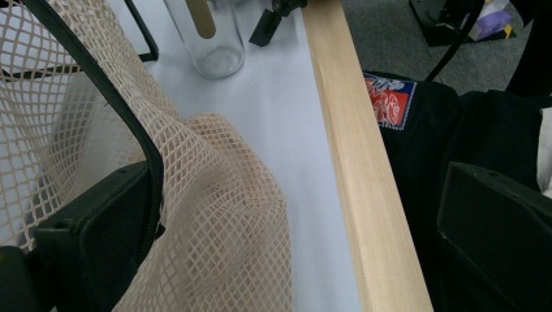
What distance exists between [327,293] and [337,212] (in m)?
0.06

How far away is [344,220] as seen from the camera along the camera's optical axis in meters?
0.23

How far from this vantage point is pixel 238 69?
0.33 metres

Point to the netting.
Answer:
(215, 215)

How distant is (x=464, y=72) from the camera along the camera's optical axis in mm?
1267

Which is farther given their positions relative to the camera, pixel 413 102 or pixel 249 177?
pixel 413 102

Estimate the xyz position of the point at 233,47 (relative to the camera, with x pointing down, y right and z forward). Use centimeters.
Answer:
(-11.3, -4.3, 29.3)

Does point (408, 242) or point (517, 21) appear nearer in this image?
point (408, 242)

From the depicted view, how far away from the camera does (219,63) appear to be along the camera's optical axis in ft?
0.98

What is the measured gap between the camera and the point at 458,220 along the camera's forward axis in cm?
8.4

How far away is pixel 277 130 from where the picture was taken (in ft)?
0.93

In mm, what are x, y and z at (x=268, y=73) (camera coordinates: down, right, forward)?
(-93, -7, 320)

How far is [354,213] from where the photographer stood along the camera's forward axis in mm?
254

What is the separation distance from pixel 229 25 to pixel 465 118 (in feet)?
1.04

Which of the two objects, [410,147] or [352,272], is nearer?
[352,272]

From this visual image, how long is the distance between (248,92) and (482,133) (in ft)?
0.93

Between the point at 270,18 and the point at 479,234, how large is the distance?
11.96 inches

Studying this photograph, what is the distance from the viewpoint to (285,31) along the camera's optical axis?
0.35 metres
